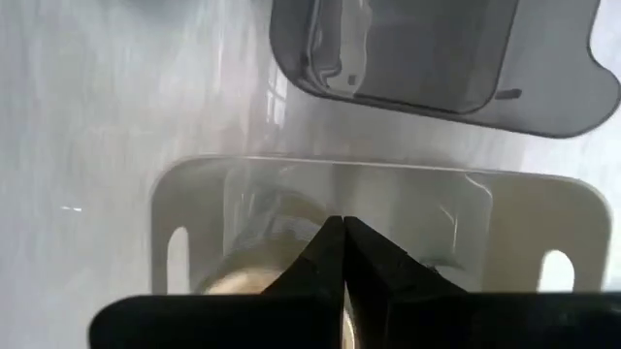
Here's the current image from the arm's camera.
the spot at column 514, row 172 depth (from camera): 20.5 cm.
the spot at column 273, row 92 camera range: 20.2 cm.
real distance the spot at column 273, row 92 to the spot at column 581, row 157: 20.4 cm.
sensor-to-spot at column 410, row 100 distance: 19.9 cm.
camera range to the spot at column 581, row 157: 20.2 cm.
